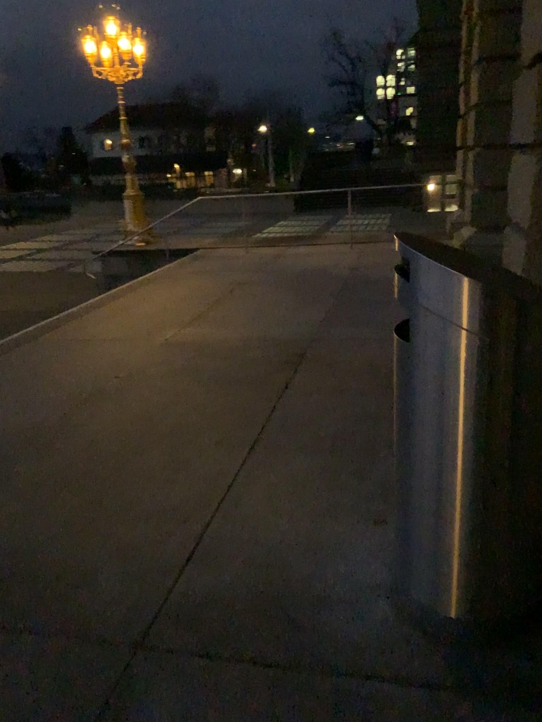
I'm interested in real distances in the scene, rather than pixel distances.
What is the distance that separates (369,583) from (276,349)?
2.89 m

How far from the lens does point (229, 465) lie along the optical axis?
3166 millimetres

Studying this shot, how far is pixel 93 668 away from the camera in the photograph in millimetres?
1930

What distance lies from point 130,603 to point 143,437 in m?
1.44

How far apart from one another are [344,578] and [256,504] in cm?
64

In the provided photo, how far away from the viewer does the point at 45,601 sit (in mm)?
2260

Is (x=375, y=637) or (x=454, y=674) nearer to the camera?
(x=454, y=674)

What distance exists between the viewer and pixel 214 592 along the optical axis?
2.23 m

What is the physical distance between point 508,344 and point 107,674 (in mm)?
1579

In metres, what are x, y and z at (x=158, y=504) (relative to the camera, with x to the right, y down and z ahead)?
(-0.53, 0.72, 2.83)

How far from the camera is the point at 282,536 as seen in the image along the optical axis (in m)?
2.54

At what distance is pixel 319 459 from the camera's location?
10.4ft

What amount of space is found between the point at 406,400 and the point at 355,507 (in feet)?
3.38

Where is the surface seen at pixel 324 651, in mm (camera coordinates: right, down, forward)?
(176, 958, 1930)

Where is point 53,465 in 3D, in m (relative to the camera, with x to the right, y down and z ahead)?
(-1.19, 0.62, 3.30)

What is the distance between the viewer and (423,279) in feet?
5.52

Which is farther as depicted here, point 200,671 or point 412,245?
point 200,671

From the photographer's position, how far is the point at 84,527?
2.70 metres

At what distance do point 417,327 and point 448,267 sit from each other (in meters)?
0.20

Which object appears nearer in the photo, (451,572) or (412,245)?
(412,245)

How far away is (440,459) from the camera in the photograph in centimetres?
178
